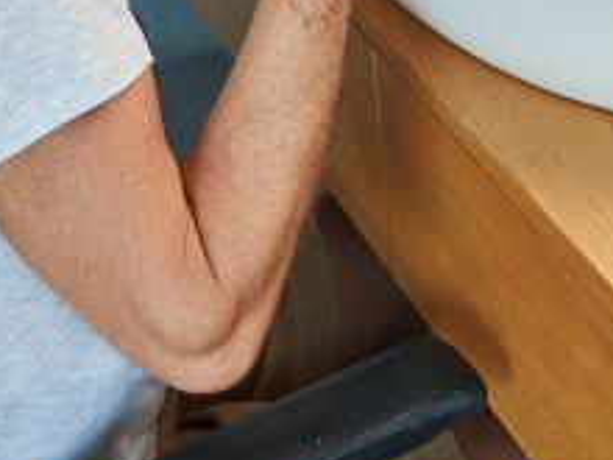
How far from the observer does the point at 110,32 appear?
106 cm

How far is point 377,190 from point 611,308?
362 millimetres

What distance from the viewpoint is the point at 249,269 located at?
46.2 inches

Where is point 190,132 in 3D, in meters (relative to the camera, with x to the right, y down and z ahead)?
(-0.13, -0.11, 2.14)

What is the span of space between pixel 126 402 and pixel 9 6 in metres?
0.38

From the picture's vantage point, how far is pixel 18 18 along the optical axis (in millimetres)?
1046

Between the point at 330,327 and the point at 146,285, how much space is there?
55 cm

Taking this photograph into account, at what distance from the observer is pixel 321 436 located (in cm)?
117

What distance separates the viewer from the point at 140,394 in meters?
1.35

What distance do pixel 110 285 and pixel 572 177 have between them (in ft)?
0.95

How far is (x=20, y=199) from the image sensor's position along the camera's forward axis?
1.10 meters

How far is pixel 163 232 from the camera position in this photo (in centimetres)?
111

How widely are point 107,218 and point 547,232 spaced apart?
27 centimetres

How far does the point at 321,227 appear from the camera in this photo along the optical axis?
1.71 m

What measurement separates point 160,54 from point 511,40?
5.70 ft

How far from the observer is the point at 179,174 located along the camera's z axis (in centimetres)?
118

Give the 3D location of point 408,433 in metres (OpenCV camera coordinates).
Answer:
(0.06, 0.12, 1.18)

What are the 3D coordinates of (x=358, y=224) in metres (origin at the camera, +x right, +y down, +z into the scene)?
(0.04, 0.00, 1.48)
